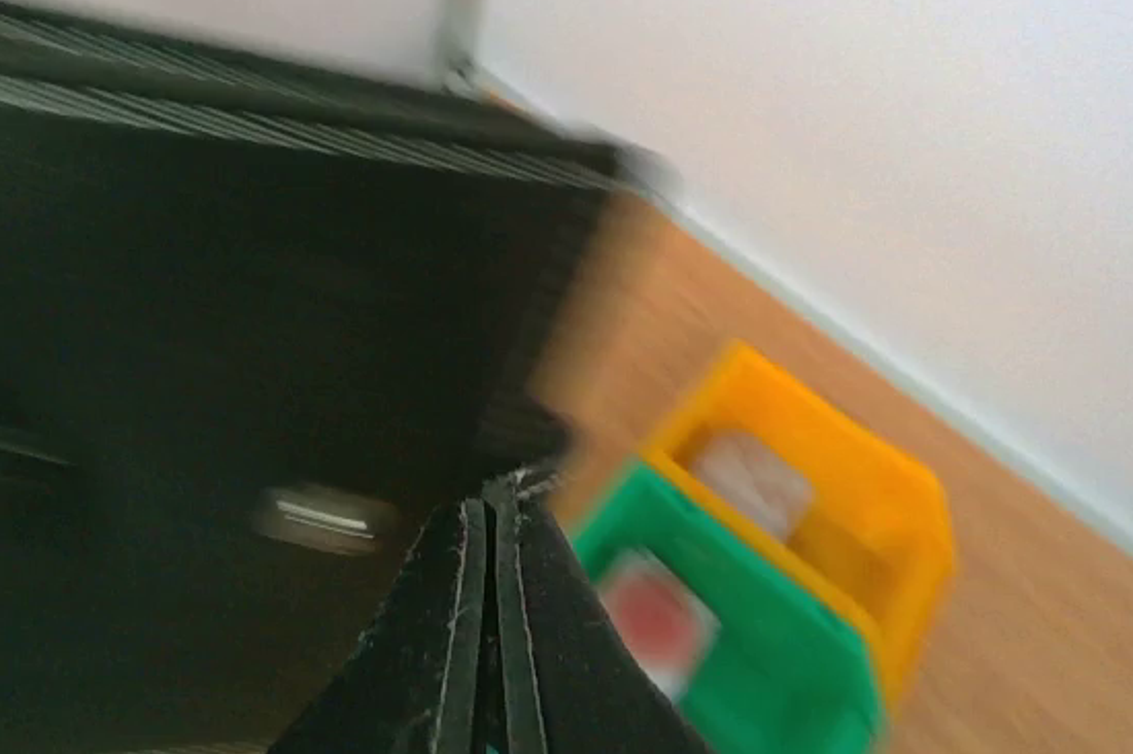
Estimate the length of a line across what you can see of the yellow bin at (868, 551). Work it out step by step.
Physical size ≈ 17.3 cm
Opposite edges: (705, 383), (933, 613)
Size in the image = sqrt((933 - 705)^2 + (613 - 383)^2) = 324 px
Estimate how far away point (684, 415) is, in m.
0.46
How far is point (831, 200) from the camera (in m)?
0.64
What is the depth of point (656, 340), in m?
0.60
